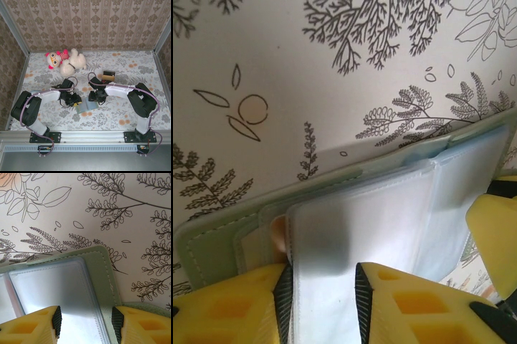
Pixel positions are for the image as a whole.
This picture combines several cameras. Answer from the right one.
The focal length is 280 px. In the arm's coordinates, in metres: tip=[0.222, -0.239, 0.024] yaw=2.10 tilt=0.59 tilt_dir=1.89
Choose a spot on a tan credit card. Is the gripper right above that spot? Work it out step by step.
Tan credit card: at (277, 234)
Spot straight below the gripper: (313, 262)
Gap right in the picture ≈ -0.011 m
Gap up in the picture ≈ 0.017 m
Picture right, in the arm's axes = (cos(yaw), sin(yaw)) = (cos(2.10), sin(2.10)) = (-0.505, 0.863)
Picture up, in the arm's axes = (-sin(yaw), cos(yaw)) = (-0.863, -0.505)
Move = gap right × picture right + gap up × picture up = -0.011 × (-0.505, 0.863) + 0.017 × (-0.863, -0.505) = (-0.009, -0.018) m
Target = tip + move = (0.222, -0.239) + (-0.009, -0.018) = (0.213, -0.257) m
Length of the move = √((-0.009)² + (-0.018)²) = 0.02012 m
Lined up (within 0.02 m)? 0.02012 ≥ 0.02, so no
